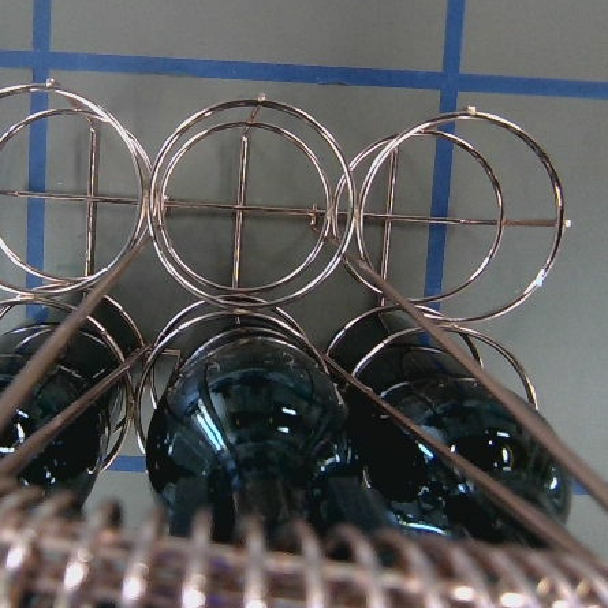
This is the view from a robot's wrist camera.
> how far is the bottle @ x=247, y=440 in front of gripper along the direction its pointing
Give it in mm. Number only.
17
